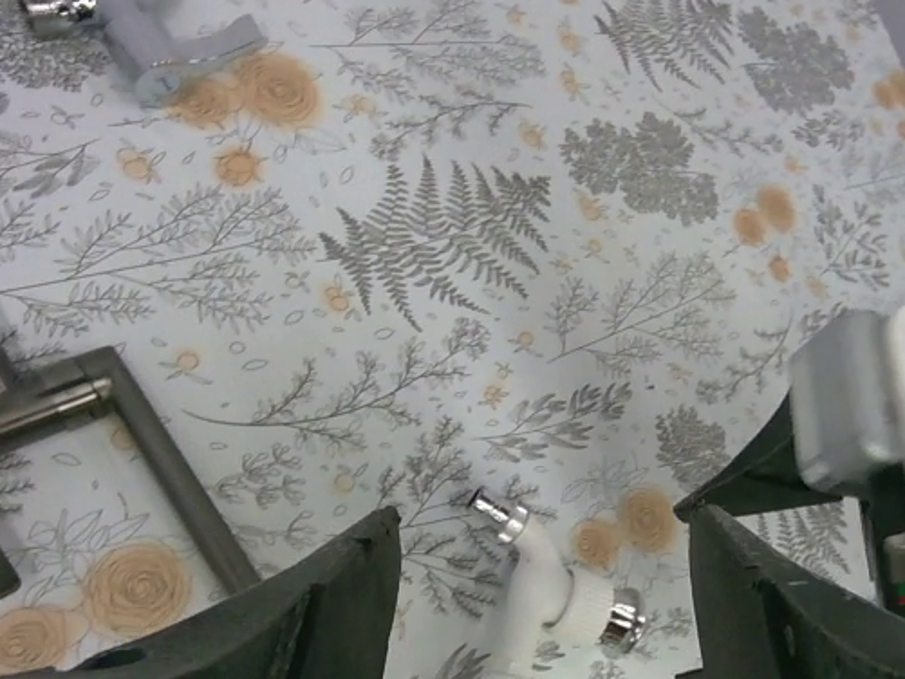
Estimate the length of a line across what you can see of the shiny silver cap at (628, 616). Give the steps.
Real size ≈ 3.7 cm
Edge pixels: (615, 656), (637, 591)
Size in the image = √((637 - 615)² + (656 - 591)²) = 69 px
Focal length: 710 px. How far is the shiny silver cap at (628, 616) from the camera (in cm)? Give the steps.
Depth = focal length · real size / size in the image = 710 · 3.7 / 69 = 38.1 cm
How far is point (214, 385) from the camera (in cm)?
32.4
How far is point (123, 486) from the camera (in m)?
0.297
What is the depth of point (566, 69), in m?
0.481
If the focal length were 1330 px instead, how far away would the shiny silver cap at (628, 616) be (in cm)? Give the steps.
Depth = focal length · real size / size in the image = 1330 · 3.7 / 69 = 71.3 cm
